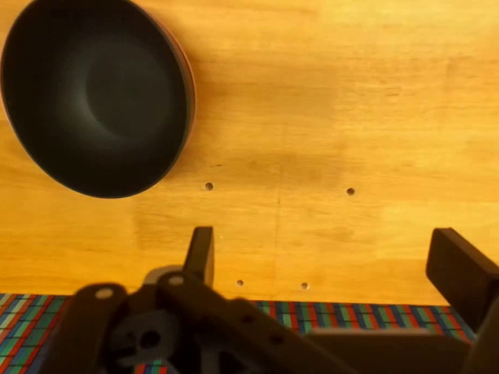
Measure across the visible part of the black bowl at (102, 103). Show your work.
True span ≈ 16.6 cm
Edges: (1, 99), (194, 99)
Apparent span = 194 - 1 = 193 px
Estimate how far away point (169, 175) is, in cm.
44.3
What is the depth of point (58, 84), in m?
0.39
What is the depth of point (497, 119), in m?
0.42
